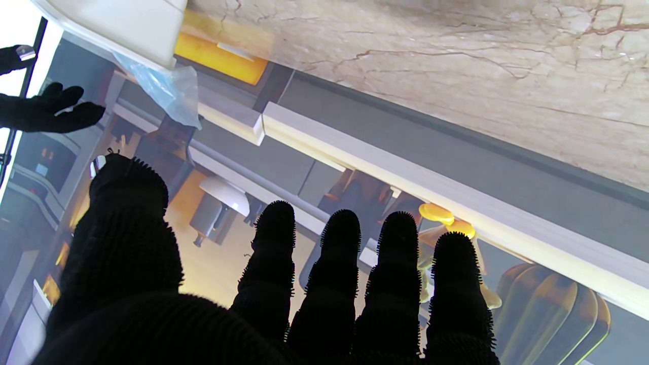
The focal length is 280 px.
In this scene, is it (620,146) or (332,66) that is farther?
(332,66)

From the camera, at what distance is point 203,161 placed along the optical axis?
0.648 meters

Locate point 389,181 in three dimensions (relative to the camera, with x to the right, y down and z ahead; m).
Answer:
(0.124, -0.018, 0.481)

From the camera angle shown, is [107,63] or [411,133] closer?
[411,133]

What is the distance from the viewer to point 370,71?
0.415 meters

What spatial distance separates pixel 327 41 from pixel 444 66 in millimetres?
163

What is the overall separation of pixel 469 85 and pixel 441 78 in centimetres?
3.4

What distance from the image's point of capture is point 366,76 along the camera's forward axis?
0.440 metres

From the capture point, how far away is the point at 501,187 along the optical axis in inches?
16.43

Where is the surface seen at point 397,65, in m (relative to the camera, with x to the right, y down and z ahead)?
(0.102, -0.161, 0.355)

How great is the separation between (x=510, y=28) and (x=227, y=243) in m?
0.562

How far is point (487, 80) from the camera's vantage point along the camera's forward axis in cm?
28.8

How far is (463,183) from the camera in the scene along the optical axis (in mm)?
437

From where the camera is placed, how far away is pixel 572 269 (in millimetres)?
367

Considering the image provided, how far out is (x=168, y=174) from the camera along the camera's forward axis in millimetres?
683

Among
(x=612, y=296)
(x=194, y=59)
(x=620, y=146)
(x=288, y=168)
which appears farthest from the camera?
(x=194, y=59)

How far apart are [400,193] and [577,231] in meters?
0.241

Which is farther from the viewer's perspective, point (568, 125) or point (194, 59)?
point (194, 59)

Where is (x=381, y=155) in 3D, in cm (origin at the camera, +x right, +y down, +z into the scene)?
(11.3, -6.4, 49.4)

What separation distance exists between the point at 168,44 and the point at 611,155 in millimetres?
620

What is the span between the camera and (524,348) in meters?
0.371

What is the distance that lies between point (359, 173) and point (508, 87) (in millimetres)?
263

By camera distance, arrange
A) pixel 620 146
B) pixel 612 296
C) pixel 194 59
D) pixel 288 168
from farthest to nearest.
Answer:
pixel 194 59 → pixel 288 168 → pixel 612 296 → pixel 620 146
